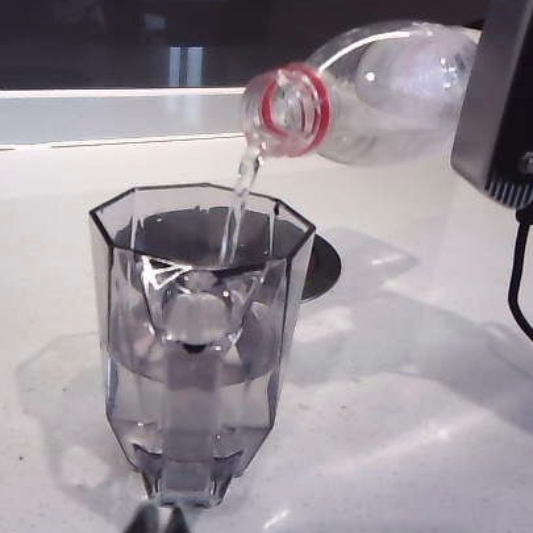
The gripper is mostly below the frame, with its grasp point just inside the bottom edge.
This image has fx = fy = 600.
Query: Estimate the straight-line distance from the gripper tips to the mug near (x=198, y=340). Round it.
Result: The gap is 0.09 meters.
